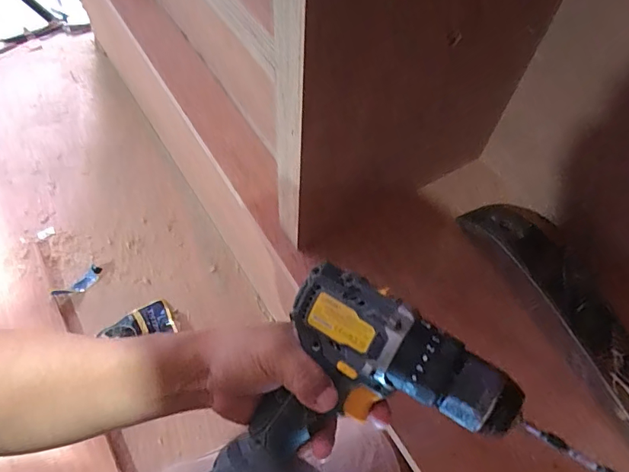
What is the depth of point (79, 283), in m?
0.87
